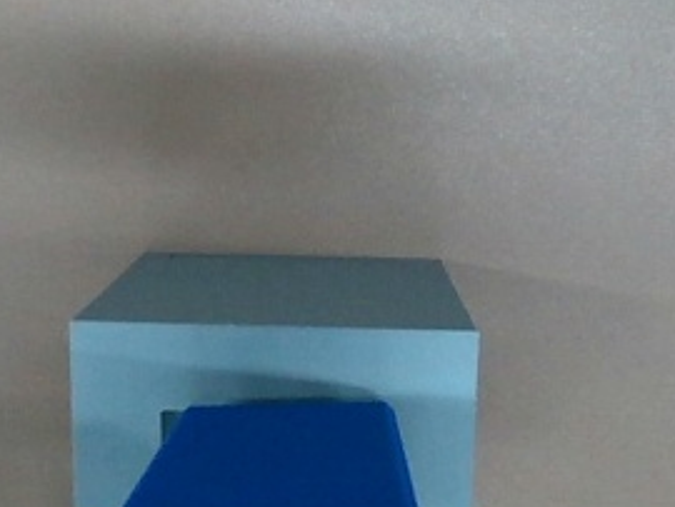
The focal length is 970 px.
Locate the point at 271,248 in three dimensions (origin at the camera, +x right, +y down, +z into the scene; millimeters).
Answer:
(-20, -2, 286)

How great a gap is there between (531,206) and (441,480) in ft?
0.33

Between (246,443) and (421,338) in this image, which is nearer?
(246,443)

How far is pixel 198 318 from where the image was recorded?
0.21m

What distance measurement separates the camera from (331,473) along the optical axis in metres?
0.15

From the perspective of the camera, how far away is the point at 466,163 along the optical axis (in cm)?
28.2

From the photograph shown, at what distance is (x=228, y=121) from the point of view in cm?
28.0

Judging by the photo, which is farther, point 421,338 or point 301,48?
point 301,48

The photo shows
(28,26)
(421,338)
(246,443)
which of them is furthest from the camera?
(28,26)

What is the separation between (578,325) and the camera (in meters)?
0.29

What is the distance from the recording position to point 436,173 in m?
0.28

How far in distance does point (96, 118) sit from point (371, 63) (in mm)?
81

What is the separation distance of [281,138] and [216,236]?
35 millimetres

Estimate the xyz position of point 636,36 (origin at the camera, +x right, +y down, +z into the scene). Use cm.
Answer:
(8.7, -6.3, 27.7)

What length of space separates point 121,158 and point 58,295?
0.149ft

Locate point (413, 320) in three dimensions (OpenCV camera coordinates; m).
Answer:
(0.017, 0.015, 0.215)

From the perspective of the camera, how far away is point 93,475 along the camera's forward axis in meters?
0.21

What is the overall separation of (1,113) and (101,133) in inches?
1.16

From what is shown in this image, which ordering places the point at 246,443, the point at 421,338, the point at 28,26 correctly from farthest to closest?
the point at 28,26, the point at 421,338, the point at 246,443

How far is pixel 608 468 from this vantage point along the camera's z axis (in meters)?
0.30

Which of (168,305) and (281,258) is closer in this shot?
(168,305)

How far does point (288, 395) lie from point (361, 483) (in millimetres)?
64

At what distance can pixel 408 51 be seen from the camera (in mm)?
277
